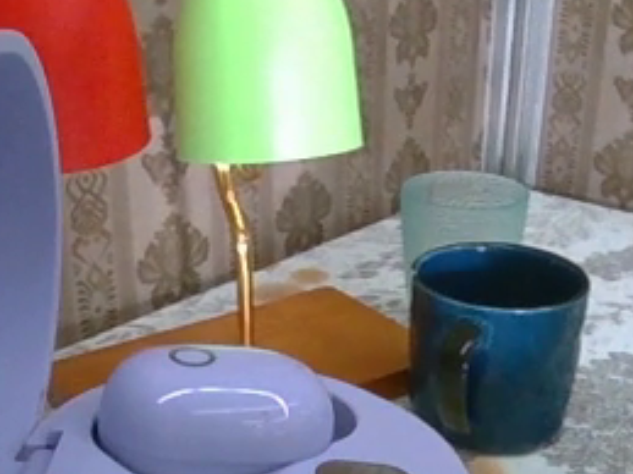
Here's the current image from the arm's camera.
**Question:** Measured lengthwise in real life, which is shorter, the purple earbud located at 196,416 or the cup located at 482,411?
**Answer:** purple earbud

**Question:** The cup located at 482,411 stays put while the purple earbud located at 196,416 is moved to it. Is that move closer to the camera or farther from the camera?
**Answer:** farther

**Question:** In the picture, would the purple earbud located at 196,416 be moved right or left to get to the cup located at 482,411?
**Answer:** right

